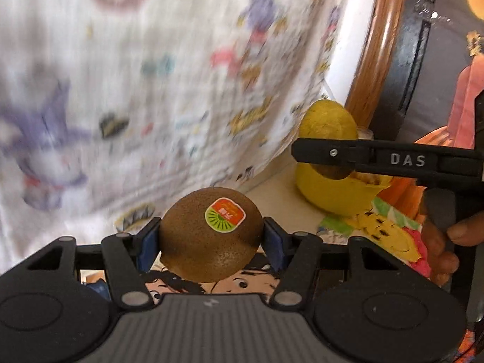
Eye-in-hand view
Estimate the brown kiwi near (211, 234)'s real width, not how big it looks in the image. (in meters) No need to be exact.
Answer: 0.05 m.
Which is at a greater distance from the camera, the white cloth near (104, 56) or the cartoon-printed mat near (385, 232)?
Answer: The cartoon-printed mat.
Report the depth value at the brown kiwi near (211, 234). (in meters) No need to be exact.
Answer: 0.12 m.
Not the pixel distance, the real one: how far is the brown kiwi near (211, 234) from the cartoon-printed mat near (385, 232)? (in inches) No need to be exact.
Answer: 20 in.
